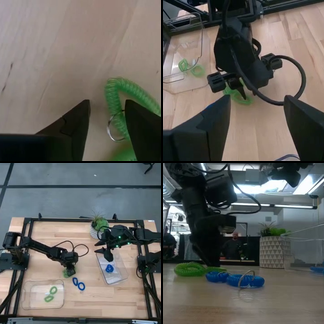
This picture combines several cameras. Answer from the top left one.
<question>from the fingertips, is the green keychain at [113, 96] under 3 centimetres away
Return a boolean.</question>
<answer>True</answer>
